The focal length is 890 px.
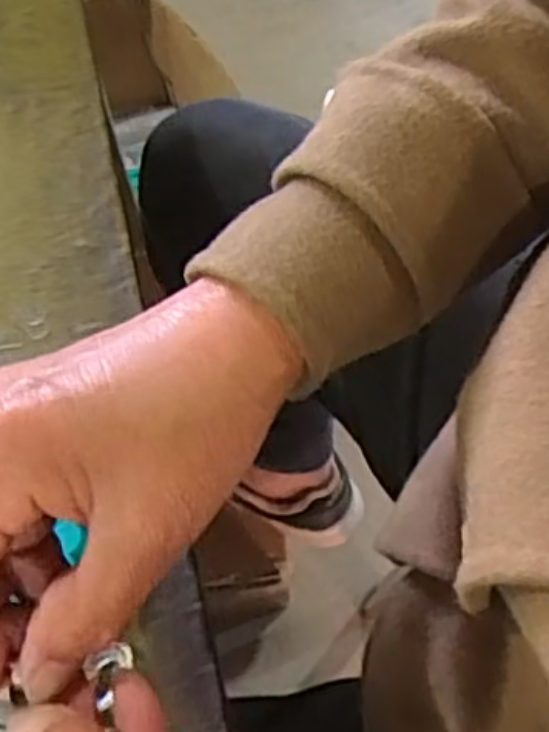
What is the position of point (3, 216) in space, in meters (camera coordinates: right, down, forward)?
(-0.123, -0.068, 0.400)

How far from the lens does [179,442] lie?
0.807ft

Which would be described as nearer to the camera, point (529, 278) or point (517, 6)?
point (529, 278)

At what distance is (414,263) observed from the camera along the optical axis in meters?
0.279

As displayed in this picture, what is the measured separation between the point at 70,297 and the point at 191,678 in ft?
0.529

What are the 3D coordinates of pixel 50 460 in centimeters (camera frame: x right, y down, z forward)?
(-5.8, 2.4, 23.3)

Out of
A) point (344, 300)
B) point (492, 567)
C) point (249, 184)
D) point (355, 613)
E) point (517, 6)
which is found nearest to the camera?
point (492, 567)

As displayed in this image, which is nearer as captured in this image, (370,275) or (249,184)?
(370,275)

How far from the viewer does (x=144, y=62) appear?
106.0 cm

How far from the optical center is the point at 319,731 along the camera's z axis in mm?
520

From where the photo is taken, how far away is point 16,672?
0.839ft

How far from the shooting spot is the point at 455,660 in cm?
36.1

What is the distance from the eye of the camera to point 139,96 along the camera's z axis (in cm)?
110.2

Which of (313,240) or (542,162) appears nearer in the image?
(313,240)

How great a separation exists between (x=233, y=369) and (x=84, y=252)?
0.164 m

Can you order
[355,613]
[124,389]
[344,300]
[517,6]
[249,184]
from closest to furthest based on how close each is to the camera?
1. [124,389]
2. [344,300]
3. [517,6]
4. [249,184]
5. [355,613]

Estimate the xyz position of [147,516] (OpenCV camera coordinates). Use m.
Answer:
(-0.034, 0.039, 0.244)

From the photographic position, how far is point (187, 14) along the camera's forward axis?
1.383 m

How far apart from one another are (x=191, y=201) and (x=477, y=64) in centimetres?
25.1

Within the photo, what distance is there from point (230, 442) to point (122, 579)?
46 millimetres

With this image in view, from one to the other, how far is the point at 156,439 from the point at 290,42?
1.251m

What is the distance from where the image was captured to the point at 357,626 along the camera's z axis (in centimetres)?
99.2
